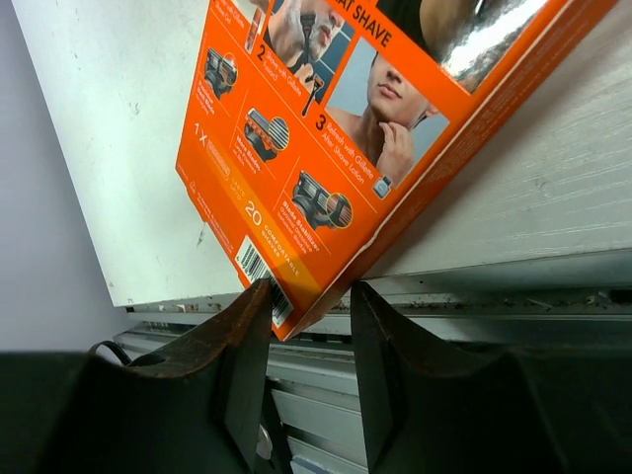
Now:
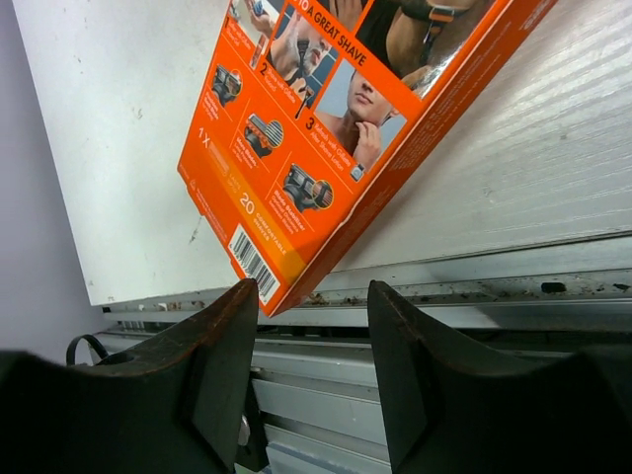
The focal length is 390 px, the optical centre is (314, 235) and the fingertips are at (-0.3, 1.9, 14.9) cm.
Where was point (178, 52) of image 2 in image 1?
[167, 37]
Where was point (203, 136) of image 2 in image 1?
[200, 133]
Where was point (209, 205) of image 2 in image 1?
[212, 212]
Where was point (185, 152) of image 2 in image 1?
[181, 150]
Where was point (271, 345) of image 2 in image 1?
[290, 352]
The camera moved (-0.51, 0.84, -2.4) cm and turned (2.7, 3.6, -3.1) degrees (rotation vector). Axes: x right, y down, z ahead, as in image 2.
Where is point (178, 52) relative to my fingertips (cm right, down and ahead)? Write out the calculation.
Same point in image 1: (167, 37)
Lens distortion: small
Corrected for the turn = (167, 37) rotated by (-2.7, -3.6, 3.1) degrees = (153, 47)
Shift in x = 153 − 178 = -25 px
Pixels from centre = 153 − 314 = -161 px
Depth = (focal length × move right − pixels from centre × move ahead) / shift = (390 × (-0.51) − (-161) × (-2.4)) / (-25) = (-198.9 − 386.4) / (-25) = -585.3 / (-25) = 23.4 cm
Right of the camera = (x − centre x) × depth / focal length = (178 − 314) × 23.4 / 390 = -8.2 cm
Down from the camera = (y − centre y) × depth / focal length = (52 − 235) × 23.4 / 390 = -11.0 cm
From the fingertips = (right, down, depth) − fingertips = (-8.2, -11.0, 23.4) − (-0.3, 1.9, 14.9) = (-7.9, -12.9, 8.5) cm
Between the fingers? no
